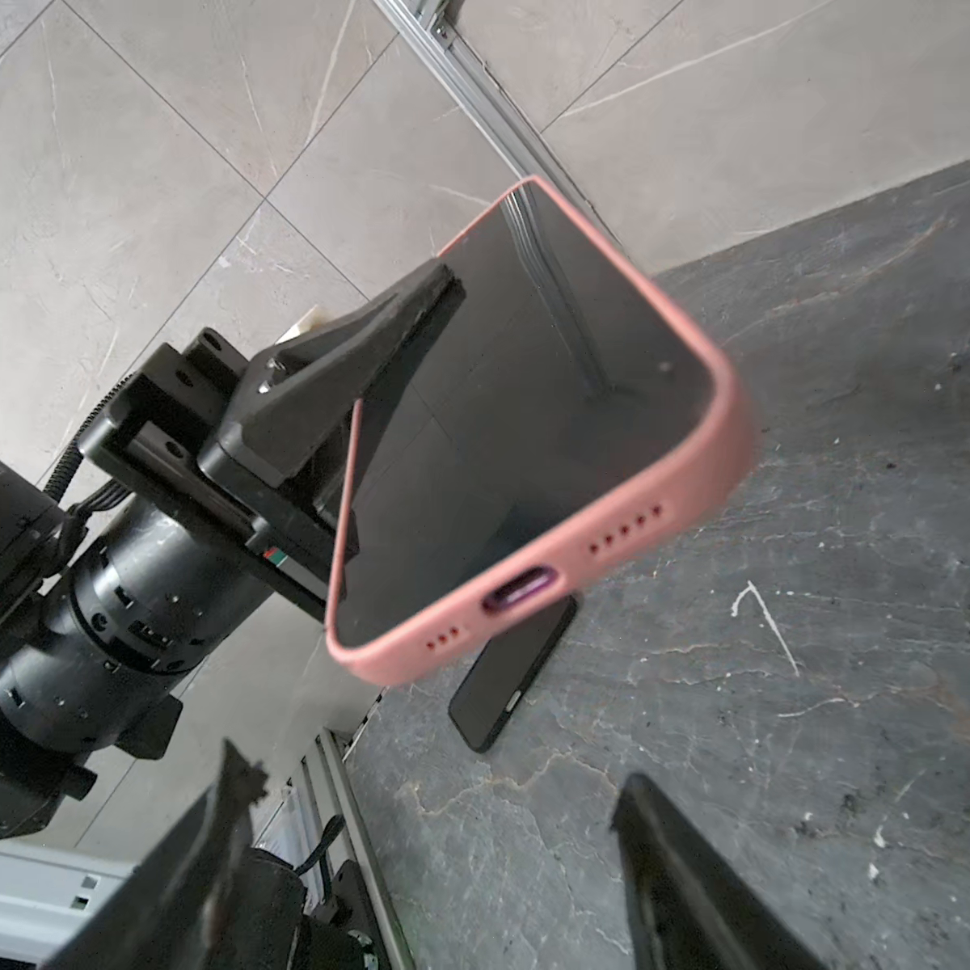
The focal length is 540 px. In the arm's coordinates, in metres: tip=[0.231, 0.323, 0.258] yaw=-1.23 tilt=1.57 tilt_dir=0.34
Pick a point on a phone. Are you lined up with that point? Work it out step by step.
Phone: at (515, 421)
Where the gripper would land if lowered straight down: below the image
Gap right in the image ≈ 0.050 m
Gap up in the image ≈ 0.029 m
Image right, in the arm's axes = (cos(yaw), sin(yaw)) = (cos(-1.23), sin(-1.23)) = (0.334, -0.942)
Image up, in the arm's axes = (-sin(yaw), cos(yaw)) = (0.942, 0.334)
Move = gap right × image right + gap up × image up = 0.050 × (0.334, -0.942) + 0.029 × (0.942, 0.334) = (0.044, -0.037) m
Goal = tip + move = (0.231, 0.323) + (0.044, -0.037) = (0.275, 0.286) m
Distance to move = √(0.044² + (-0.037)²) = 0.057 m
Lined up (within 0.02 m)? 0.057 ≥ 0.02, so no
